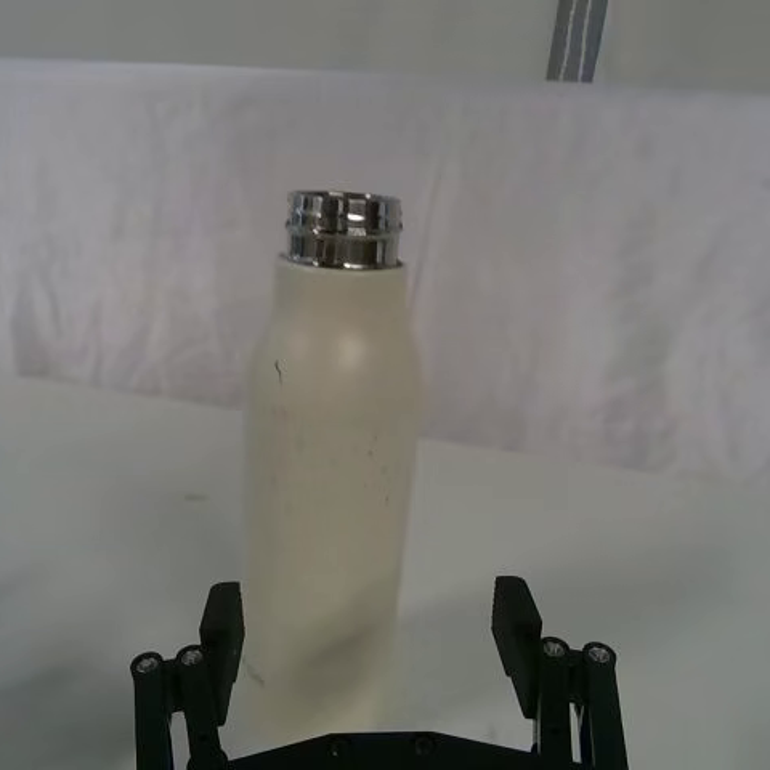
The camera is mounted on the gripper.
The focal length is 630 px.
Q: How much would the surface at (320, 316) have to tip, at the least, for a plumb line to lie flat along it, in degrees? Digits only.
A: 12
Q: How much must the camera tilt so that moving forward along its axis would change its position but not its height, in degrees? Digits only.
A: 20
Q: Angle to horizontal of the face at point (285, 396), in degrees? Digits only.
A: 85
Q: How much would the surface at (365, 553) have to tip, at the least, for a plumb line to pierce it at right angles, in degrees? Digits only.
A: 88
